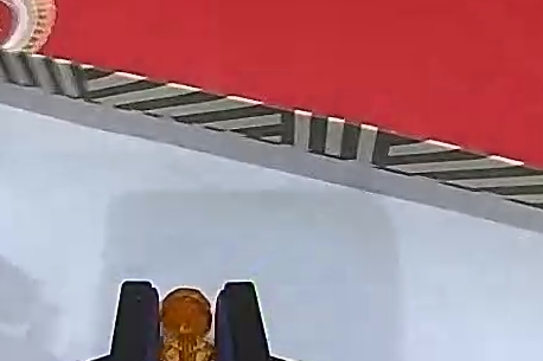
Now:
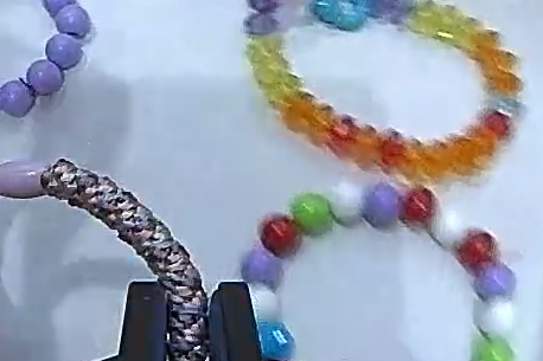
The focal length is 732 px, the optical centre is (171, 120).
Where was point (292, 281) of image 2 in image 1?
out of view
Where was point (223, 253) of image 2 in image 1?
out of view
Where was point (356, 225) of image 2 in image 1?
out of view
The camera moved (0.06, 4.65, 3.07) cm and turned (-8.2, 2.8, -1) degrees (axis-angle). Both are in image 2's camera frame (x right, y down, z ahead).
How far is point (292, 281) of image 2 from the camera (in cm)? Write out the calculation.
Same point in image 1: out of view, so can't triangulate
Depth ≈ 17.2 cm
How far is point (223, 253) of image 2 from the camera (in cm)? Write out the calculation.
Same point in image 1: out of view, so can't triangulate
Depth ≈ 17.7 cm
